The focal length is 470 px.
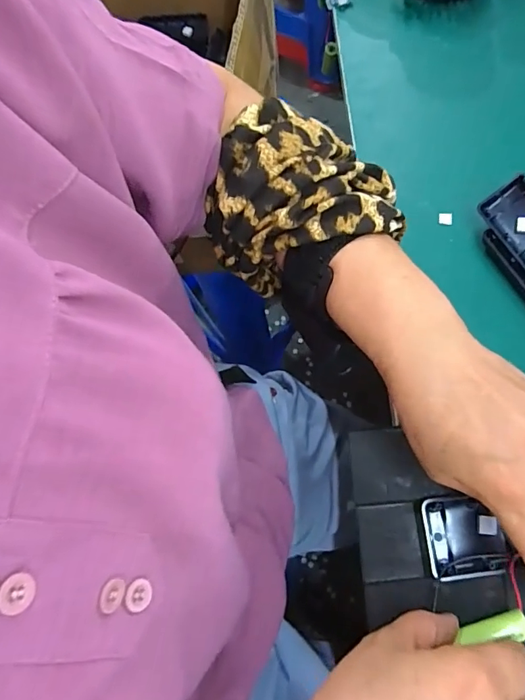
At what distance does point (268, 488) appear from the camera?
441 mm

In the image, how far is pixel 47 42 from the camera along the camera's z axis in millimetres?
183

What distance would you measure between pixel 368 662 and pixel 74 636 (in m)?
0.119

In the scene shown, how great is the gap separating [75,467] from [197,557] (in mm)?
80

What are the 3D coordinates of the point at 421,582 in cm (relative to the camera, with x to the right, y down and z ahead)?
(9.8, 13.7, 27.3)

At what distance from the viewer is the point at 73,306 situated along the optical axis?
197mm

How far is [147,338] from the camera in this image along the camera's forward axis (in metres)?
0.222

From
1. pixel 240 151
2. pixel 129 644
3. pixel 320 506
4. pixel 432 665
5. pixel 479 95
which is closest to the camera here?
pixel 432 665

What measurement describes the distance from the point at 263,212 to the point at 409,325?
0.101m

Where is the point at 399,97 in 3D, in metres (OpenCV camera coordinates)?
(0.136, -0.246, 0.419)

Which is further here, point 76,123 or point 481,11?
point 481,11

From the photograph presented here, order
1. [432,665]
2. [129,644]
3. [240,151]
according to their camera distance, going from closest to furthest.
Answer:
[432,665] → [129,644] → [240,151]

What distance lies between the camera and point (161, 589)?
0.223 m

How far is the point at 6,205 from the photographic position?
0.193 meters

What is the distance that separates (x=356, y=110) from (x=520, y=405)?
1.090 ft

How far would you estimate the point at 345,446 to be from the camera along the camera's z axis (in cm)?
54.9

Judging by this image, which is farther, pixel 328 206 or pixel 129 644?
pixel 328 206

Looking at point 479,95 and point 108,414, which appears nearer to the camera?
point 108,414

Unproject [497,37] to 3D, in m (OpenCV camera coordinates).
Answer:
(0.229, -0.303, 0.402)

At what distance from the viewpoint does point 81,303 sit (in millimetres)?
200

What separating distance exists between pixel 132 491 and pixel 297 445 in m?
0.323

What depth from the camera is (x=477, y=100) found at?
0.394 meters

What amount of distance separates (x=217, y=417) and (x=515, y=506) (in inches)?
5.93
